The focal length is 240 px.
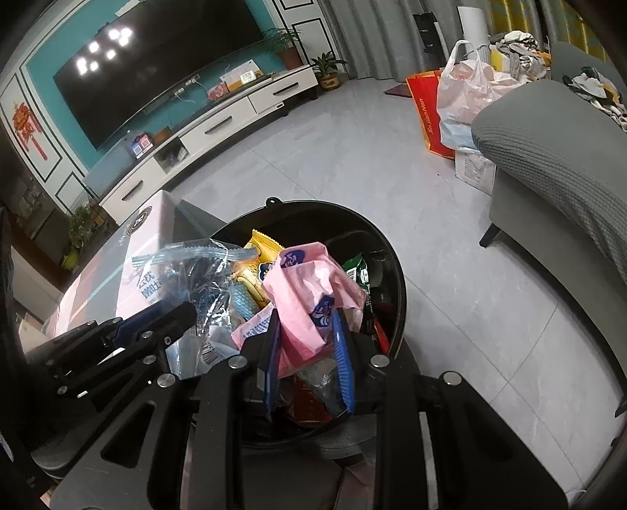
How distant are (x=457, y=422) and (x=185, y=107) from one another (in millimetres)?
2205

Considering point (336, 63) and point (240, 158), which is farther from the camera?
point (336, 63)

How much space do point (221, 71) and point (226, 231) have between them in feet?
6.675

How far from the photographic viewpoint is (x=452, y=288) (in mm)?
538

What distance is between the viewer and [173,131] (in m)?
1.444

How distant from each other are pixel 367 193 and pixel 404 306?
778 millimetres

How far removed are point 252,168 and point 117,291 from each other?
117.6cm

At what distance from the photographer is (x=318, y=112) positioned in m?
1.568

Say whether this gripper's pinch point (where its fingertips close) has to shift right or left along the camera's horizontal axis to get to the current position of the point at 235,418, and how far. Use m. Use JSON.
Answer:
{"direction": "left", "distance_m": 0.023}

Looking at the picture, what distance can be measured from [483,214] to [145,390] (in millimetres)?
847

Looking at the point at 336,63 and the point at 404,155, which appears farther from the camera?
the point at 336,63

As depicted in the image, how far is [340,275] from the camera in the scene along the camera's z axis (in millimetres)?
139

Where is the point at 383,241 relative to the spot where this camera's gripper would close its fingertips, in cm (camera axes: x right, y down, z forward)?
(5.2, -4.7, 4.3)

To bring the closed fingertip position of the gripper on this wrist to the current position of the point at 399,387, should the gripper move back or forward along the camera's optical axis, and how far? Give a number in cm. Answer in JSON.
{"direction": "back", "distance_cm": 6.4}

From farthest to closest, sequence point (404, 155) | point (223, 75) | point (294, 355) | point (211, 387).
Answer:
point (223, 75)
point (404, 155)
point (294, 355)
point (211, 387)

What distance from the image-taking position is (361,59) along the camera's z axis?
1.728 metres

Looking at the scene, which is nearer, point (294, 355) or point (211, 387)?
point (211, 387)

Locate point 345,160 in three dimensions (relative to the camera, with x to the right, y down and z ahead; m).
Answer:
(0.160, -0.432, 1.037)

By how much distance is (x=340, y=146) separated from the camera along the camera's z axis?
1.132m

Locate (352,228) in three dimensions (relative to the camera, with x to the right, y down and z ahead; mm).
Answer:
(38, -24, 213)

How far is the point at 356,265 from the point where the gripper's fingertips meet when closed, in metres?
0.118

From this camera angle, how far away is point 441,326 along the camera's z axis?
1.624 ft

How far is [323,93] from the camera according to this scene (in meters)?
1.870

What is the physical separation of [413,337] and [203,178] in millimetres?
1608

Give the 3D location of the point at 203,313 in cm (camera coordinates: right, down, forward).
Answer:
(-7.5, 4.0, 15.4)

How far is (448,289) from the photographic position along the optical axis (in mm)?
541

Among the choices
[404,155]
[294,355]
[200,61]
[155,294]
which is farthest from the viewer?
[200,61]
